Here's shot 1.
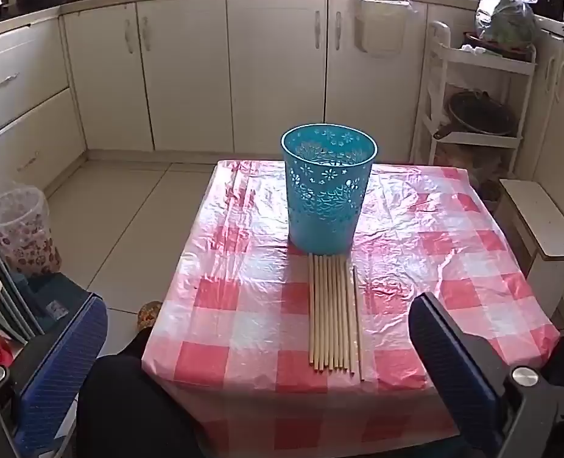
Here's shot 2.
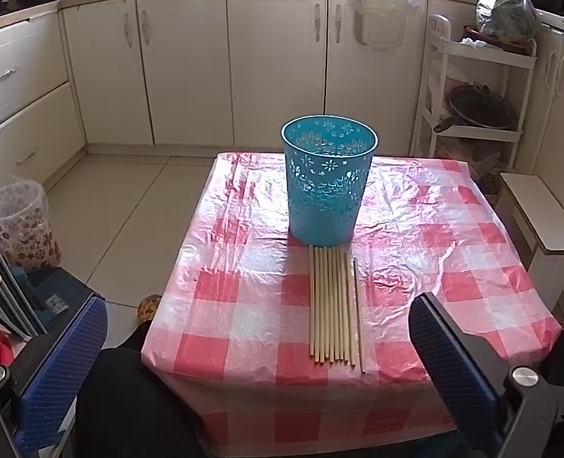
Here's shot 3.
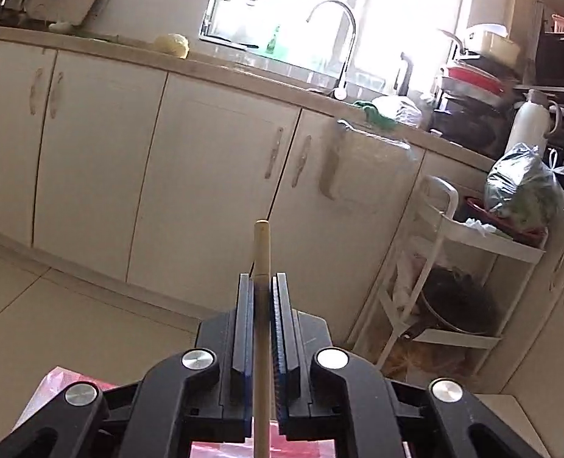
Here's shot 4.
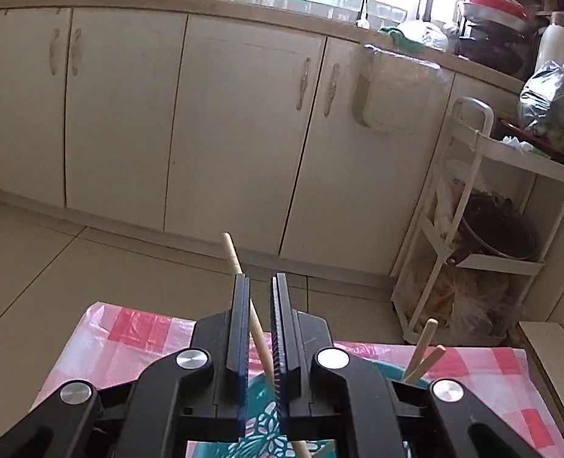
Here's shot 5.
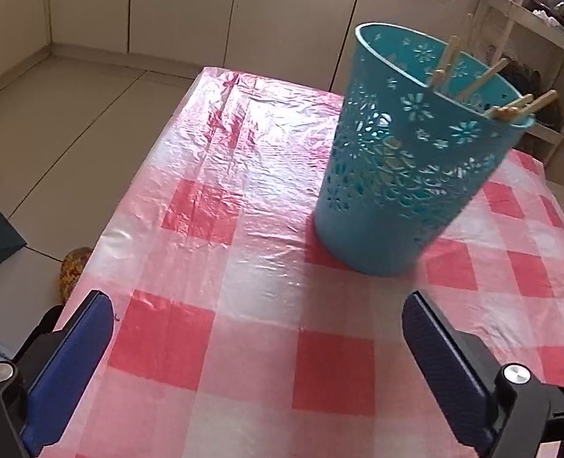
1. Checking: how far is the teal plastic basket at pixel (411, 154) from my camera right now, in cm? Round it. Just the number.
21
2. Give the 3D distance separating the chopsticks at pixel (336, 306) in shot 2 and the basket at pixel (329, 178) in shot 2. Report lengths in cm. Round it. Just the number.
17
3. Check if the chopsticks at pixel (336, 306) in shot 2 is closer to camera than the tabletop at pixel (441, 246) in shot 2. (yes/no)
yes
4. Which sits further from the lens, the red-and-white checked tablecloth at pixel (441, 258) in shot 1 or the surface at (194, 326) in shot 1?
red-and-white checked tablecloth at pixel (441, 258) in shot 1
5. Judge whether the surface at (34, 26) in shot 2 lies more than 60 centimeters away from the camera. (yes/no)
yes
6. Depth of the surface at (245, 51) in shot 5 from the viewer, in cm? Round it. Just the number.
117
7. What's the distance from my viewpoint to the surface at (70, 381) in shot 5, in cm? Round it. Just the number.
8
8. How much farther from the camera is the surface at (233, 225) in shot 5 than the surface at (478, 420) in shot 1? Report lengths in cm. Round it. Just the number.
24
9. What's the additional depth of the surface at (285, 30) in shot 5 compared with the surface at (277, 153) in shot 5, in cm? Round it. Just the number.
71
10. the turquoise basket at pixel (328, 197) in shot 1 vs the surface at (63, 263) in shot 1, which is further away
surface at (63, 263) in shot 1
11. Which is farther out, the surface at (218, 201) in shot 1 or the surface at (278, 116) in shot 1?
surface at (278, 116) in shot 1
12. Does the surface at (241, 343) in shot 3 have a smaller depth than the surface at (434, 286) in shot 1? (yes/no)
yes
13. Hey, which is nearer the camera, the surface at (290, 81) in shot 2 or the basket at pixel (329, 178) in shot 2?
basket at pixel (329, 178) in shot 2
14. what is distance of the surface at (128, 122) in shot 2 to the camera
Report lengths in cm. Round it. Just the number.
159
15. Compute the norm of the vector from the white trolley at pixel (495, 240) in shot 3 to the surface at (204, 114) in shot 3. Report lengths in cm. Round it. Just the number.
84
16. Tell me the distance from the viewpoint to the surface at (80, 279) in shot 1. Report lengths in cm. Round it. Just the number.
112
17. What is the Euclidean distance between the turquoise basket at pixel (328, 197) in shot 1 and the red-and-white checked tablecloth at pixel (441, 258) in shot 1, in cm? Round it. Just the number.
23
